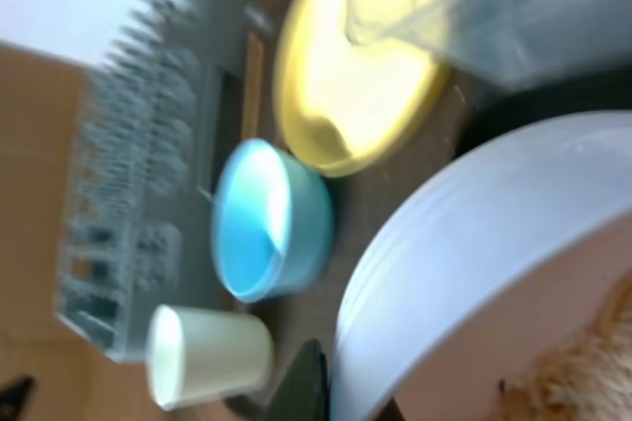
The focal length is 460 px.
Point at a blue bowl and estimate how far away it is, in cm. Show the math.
Position in the image: (295, 235)
Opposite edges: (272, 147), (272, 295)
Size in pixels = 295 − 147 = 148 px
Real size ≈ 10.6 cm
Distance = focal length × real size / size in pixels = 460 × 10.6 / 148 = 32.9 cm
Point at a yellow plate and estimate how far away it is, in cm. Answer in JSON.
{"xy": [355, 91], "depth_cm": 33.3}
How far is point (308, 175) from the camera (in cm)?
33.2
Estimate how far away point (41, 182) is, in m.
0.953
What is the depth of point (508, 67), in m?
0.222
